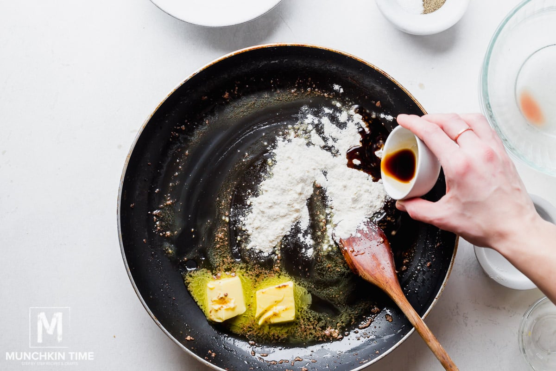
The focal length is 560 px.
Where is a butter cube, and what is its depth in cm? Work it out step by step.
Pixel: (225, 298)
Edges: (219, 321), (230, 277)
Size in the image = √((230 - 219)² + (321 - 277)²) = 45 px
Actual size ≈ 4.0 cm
Depth = focal length · actual size / size in the image = 560 · 4.0 / 45 = 49.8 cm
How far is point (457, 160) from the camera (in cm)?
39.8
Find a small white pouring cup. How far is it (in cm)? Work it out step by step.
Pixel: (421, 167)
Edges: (403, 127), (416, 196)
Size in the image = √((416 - 403)² + (196 - 127)²) = 70 px
Actual size ≈ 5.5 cm
Depth = focal length · actual size / size in the image = 560 · 5.5 / 70 = 44.0 cm
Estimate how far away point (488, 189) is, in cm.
39.8
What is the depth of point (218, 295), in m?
0.49
